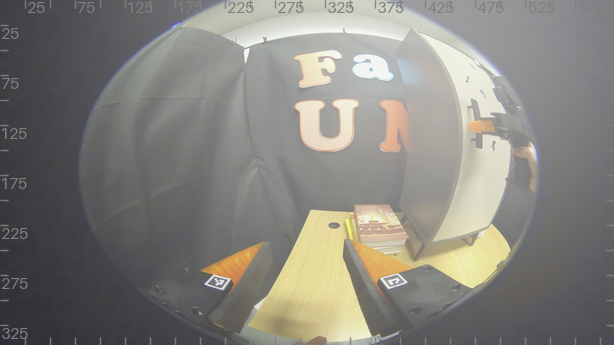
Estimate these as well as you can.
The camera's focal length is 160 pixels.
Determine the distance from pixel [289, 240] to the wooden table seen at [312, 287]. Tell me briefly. I get 73.0 centimeters.
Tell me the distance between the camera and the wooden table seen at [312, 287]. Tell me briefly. Roughly 36.7 centimeters.
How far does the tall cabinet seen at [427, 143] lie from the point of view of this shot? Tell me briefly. The tall cabinet seen at [427, 143] sits about 42.0 centimeters away.
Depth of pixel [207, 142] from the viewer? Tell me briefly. 53.1 centimeters.
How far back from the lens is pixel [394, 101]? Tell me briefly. Somewhere near 66.7 centimeters.
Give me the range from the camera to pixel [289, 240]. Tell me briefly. It's about 106.3 centimeters away.
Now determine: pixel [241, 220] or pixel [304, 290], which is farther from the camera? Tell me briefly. Farther: pixel [241, 220]
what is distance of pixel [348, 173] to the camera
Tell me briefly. It's roughly 84.1 centimeters from the lens.
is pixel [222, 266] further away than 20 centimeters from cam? nope
